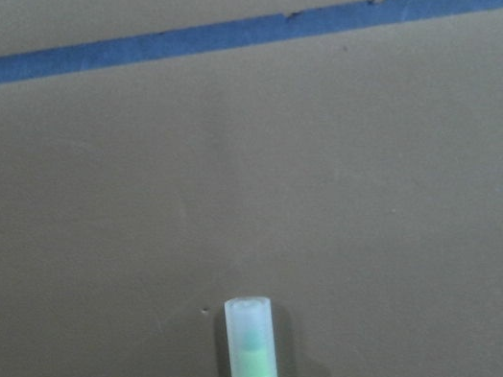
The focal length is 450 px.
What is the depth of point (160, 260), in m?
0.161
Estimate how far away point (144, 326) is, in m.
0.160
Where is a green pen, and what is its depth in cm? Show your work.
Pixel: (249, 315)
Edge pixels: (230, 354), (274, 350)
Apparent size = √((274 - 230)² + (354 - 350)²) = 44 px
Actual size ≈ 1.5 cm
Distance from the camera = focal length × actual size / apparent size = 450 × 1.5 / 44 = 15.3 cm
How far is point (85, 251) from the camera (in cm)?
16.1
